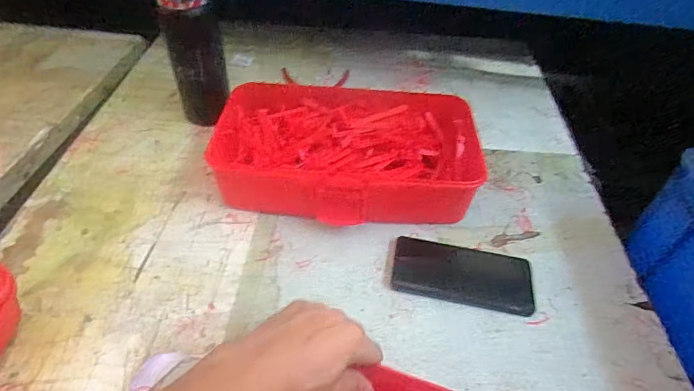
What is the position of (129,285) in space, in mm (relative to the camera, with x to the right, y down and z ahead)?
(-255, 106, 501)

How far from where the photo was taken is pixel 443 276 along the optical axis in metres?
0.53

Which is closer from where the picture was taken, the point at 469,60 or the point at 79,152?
the point at 79,152

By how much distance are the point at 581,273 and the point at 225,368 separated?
453 mm

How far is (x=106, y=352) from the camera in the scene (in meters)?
0.45

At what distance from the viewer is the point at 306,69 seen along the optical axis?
86.6cm

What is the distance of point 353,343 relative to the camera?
0.35m

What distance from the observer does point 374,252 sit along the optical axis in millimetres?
547

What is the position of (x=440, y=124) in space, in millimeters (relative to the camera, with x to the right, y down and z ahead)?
(143, -108, 655)

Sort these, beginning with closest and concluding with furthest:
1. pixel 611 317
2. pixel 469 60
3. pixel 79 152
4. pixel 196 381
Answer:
1. pixel 196 381
2. pixel 611 317
3. pixel 79 152
4. pixel 469 60

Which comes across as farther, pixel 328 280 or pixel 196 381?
pixel 328 280

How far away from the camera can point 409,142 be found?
618mm

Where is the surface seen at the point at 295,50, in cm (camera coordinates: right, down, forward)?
(-11.2, -31.6, 93.1)

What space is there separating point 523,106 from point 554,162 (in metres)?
0.18

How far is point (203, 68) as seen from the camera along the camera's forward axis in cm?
66.3

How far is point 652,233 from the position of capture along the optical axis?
0.55 m

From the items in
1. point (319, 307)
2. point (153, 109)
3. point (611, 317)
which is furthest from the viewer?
point (153, 109)

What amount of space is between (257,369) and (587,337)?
14.78 inches

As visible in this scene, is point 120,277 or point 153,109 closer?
point 120,277

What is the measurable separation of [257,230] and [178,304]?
132 millimetres

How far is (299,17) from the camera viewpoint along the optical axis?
0.94 meters

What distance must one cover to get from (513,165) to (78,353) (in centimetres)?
63.0

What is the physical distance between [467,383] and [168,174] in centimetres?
48.8
